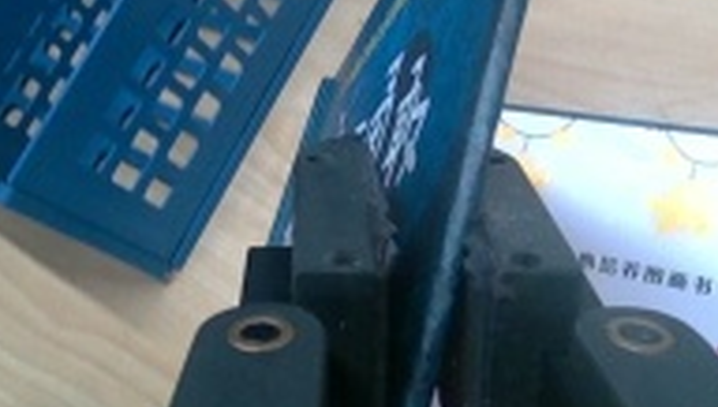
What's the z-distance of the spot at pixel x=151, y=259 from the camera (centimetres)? 31.2 cm.
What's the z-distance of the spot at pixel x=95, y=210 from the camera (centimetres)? 28.3 cm.
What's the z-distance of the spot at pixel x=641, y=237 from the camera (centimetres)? 25.1 cm.
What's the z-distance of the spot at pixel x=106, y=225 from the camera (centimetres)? 28.9 cm.
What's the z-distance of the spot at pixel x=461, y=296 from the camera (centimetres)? 8.1 cm.
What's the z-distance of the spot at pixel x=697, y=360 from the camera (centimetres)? 7.0 cm.
